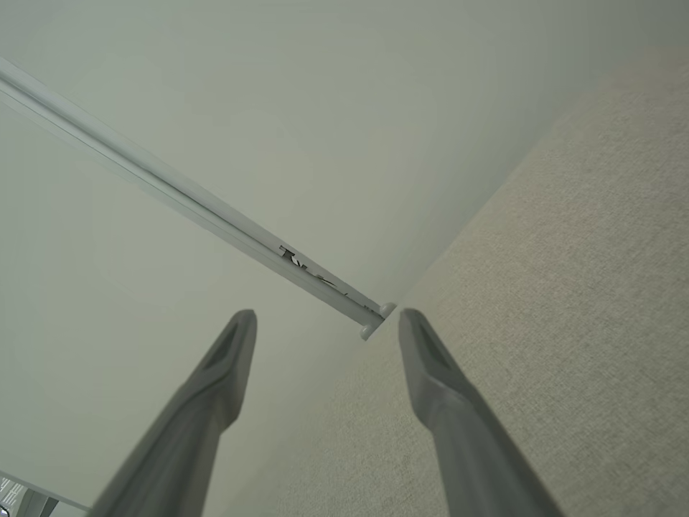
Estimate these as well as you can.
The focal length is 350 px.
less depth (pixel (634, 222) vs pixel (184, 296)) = pixel (634, 222)
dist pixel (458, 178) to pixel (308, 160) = 29.9 cm
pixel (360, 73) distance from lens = 65.5 cm
